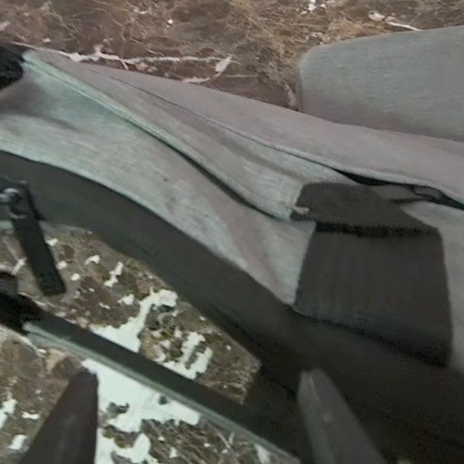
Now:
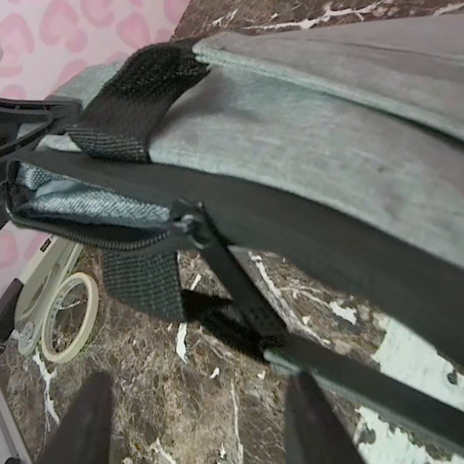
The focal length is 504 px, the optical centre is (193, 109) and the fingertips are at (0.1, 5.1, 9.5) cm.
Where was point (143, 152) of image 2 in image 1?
out of view
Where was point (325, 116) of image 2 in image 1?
[129, 137]
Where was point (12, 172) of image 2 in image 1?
out of view
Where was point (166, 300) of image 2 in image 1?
out of view
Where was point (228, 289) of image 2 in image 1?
[19, 260]
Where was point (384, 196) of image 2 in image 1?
[165, 197]
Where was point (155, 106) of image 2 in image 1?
out of view
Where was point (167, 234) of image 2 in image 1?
out of view
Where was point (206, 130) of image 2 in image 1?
[28, 127]
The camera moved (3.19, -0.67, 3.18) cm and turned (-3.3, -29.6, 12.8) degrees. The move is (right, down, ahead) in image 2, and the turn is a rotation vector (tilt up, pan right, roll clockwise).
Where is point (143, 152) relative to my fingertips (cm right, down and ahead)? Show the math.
In image 1: out of view, so can't triangulate
Depth ≈ 14.2 cm
Right of the camera = (x − centre x) × depth / focal length = (143 − 193) × 14.2 / 504 = -1.4 cm
Down from the camera = (y − centre y) × depth / focal length = (152 − 109) × 14.2 / 504 = 1.2 cm
From the fingertips = (right, down, depth) − fingertips = (-1.4, 1.2, 14.2) − (0.1, 5.1, 9.5) = (-1.5, -3.9, 4.7) cm
Between the fingers? no
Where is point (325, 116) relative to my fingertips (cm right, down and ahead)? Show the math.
In image 1: (129, 137)
Lens distortion: small
Without the rotation = (129, 137) rotated by (3.3, 29.6, -12.8) degrees = (403, 92)
Disparity in x = 403 − 325 = 78 px
Pixels from centre = 403 − 193 = 210 px
Depth = (focal length × move right − pixels from centre × move ahead) / disparity = (504 × 3.19 − 210 × 3.18) / 78 = (1607.76 − 667.8) / 78 = 939.96 / 78 = 12.1 cm
Right of the camera = (x − centre x) × depth / focal length = (325 − 193) × 12.1 / 504 = 3.2 cm
Down from the camera = (y − centre y) × depth / focal length = (116 − 109) × 12.1 / 504 = 0.2 cm
From the fingertips = (right, down, depth) − fingertips = (3.2, 0.2, 12.1) − (0.1, 5.1, 9.5) = (3.1, -4.9, 2.6) cm
Between the fingers? no
